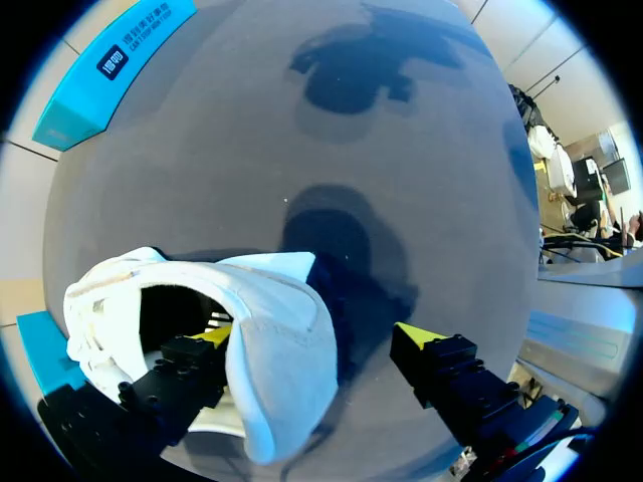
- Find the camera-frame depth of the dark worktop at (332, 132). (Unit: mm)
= 161
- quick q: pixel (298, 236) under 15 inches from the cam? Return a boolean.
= true
